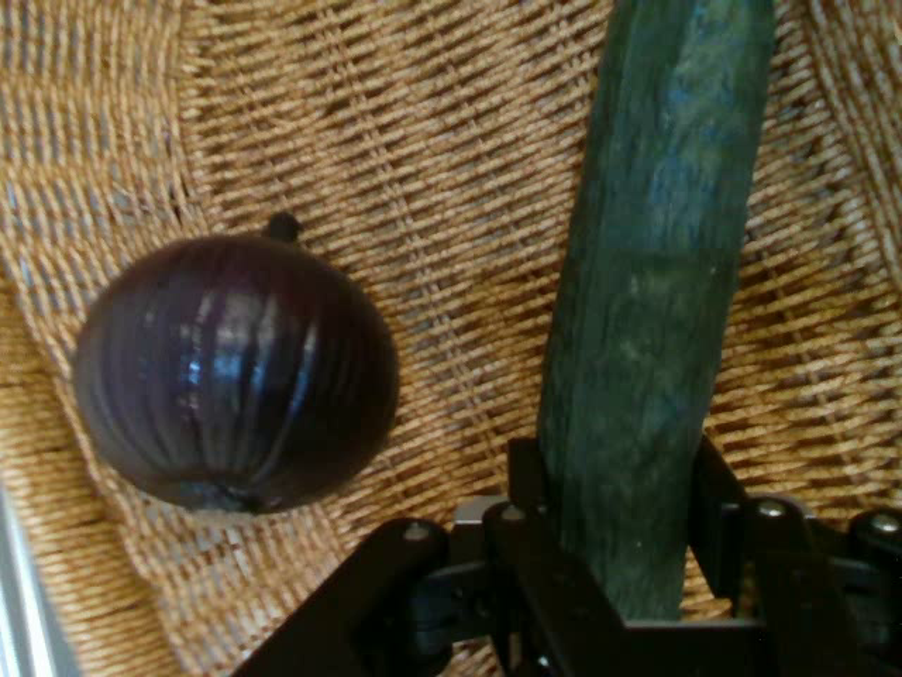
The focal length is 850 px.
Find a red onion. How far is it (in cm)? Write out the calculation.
Position in the image: (237, 370)
Edge pixels: (80, 416), (390, 333)
Span in pixels = √((390 - 80)² + (416 - 333)²) = 321 px
Real span ≈ 7.6 cm
Depth = focal length · real span / span in pixels = 850 · 7.6 / 321 = 20.1 cm
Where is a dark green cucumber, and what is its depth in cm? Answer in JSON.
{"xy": [656, 282], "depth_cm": 17.6}
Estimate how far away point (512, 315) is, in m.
0.24
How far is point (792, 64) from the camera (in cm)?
20.7
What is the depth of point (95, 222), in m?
0.25
